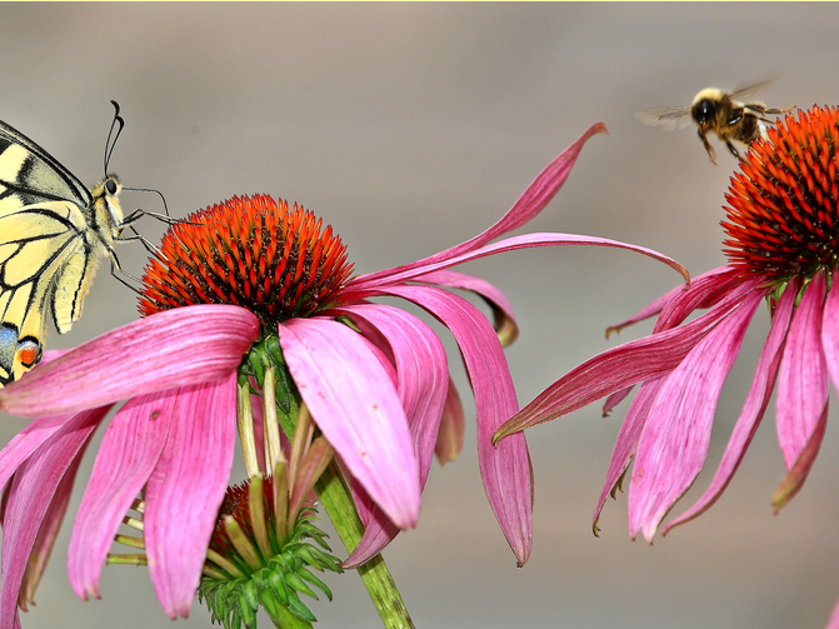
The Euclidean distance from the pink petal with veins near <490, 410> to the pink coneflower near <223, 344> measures 0.045m.
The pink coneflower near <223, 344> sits 0.177m from the camera.
